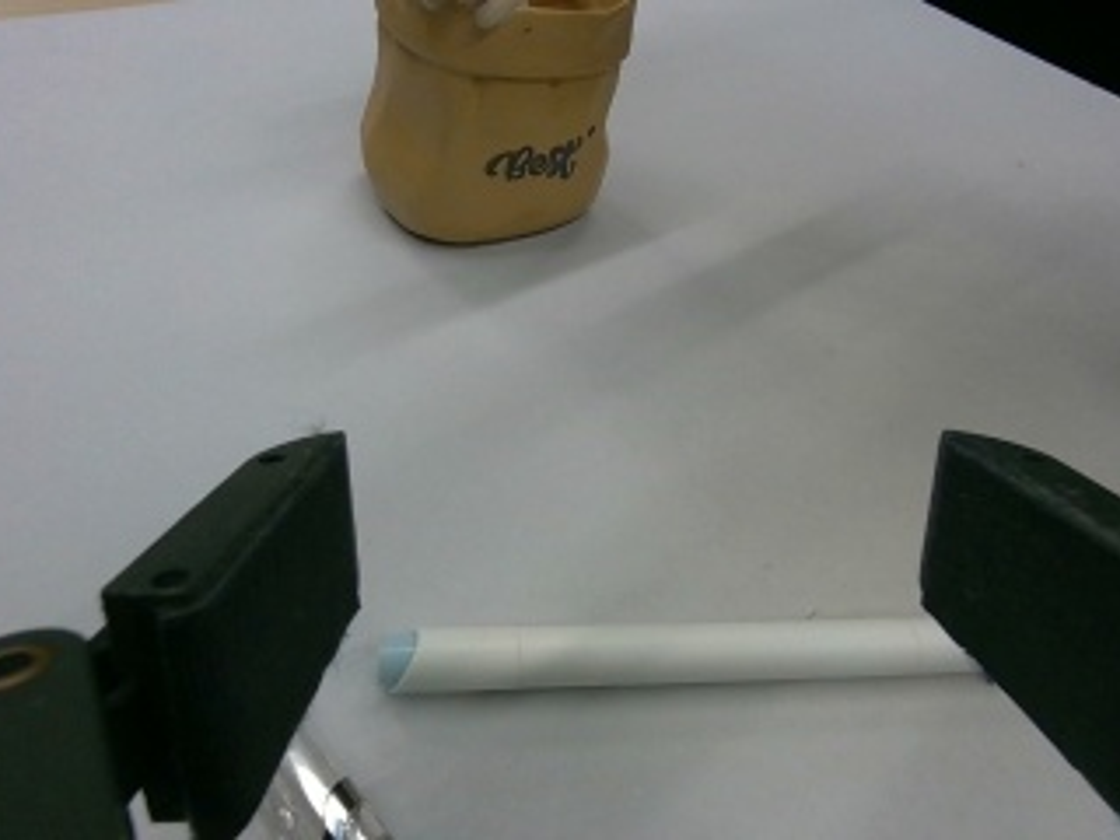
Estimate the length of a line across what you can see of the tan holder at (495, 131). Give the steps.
Physical size ≈ 7.9 cm
Edges: (362, 122), (607, 122)
Size in pixels = 607 − 362 = 245 px
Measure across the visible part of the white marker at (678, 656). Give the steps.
Physical size ≈ 1.3 cm
Edges: (677, 626), (679, 685)
Size in pixels = √((679 − 677)² + (685 − 626)²) = 59 px
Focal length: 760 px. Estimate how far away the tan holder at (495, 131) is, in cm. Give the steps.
Depth = focal length × physical size / size in pixels = 760 × 7.9 / 245 = 24.5 cm
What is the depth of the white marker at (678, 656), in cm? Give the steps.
Depth = focal length × physical size / size in pixels = 760 × 1.3 / 59 = 16.7 cm
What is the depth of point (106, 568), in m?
0.162
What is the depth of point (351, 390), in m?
0.208
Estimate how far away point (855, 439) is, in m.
0.228
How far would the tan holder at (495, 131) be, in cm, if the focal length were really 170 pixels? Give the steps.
Depth = focal length × physical size / size in pixels = 170 × 7.9 / 245 = 5.5 cm
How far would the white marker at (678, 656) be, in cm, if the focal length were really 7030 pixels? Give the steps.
Depth = focal length × physical size / size in pixels = 7030 × 1.3 / 59 = 154.9 cm
